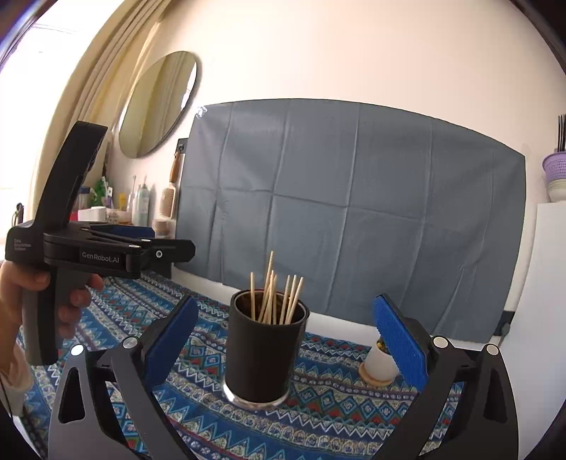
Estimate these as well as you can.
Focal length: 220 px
The camera sees the white pot at column 380, row 364 at a depth of 12in.
The depth at the spot at pixel column 269, row 382 is 10in.
Measured from the camera, the spot at pixel column 208, row 209 is 27in away.
